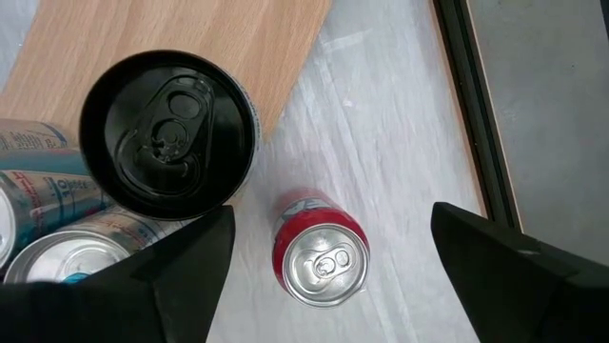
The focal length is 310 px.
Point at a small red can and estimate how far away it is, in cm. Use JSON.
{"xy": [320, 252], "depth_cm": 19.1}
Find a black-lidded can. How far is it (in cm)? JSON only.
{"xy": [167, 133], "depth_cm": 10.2}
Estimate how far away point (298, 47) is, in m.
0.252
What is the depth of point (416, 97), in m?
0.316
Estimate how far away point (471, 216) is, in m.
0.099
